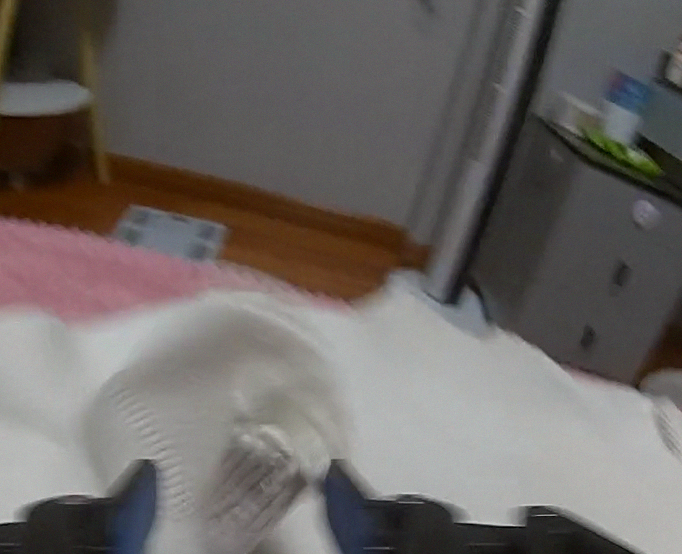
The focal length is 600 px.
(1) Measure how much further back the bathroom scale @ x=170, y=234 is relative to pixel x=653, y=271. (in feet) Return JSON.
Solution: {"value_ft": 0.7}
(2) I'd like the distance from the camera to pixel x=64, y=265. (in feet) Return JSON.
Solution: {"value_ft": 1.2}
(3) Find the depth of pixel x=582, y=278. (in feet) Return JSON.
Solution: {"value_ft": 4.3}
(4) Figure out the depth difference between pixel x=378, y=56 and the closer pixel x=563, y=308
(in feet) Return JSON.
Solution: {"value_ft": 0.7}
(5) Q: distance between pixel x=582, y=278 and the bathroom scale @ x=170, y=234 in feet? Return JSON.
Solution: {"value_ft": 3.3}
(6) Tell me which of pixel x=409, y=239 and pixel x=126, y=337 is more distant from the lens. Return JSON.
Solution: {"value": "pixel x=409, y=239"}
